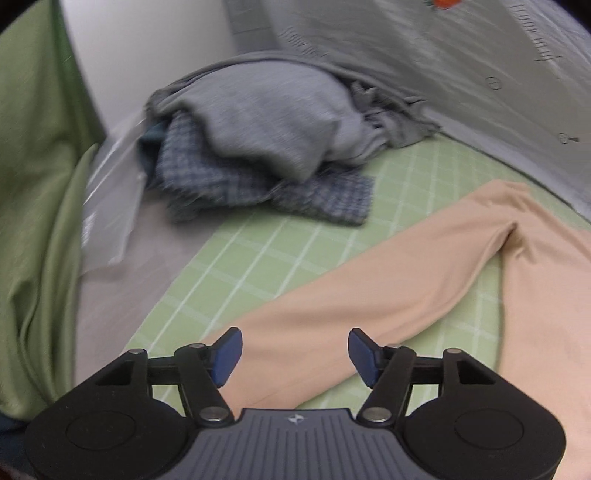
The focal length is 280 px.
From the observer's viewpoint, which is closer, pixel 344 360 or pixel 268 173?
pixel 344 360

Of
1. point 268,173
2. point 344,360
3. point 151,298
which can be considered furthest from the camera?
point 268,173

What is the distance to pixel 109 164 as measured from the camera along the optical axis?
326 mm

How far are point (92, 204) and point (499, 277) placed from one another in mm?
532

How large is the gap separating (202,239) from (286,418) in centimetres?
26.3

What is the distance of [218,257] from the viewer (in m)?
0.277

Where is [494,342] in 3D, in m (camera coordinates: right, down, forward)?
(0.197, 0.073, 0.211)

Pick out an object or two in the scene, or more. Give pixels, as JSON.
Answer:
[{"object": "green curtain", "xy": [33, 222]}]

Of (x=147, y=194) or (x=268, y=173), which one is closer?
(x=268, y=173)

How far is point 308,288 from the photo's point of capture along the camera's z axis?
250 millimetres

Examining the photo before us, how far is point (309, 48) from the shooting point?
0.466 m

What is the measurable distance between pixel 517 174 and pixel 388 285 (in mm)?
451

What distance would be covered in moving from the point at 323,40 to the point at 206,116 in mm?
412

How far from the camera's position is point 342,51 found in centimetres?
44.7

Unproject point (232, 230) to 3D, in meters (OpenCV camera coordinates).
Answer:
(-0.067, -0.042, 0.299)

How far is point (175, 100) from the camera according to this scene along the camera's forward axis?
28.4 cm

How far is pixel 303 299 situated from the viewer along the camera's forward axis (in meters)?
0.241

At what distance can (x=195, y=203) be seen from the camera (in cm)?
28.6
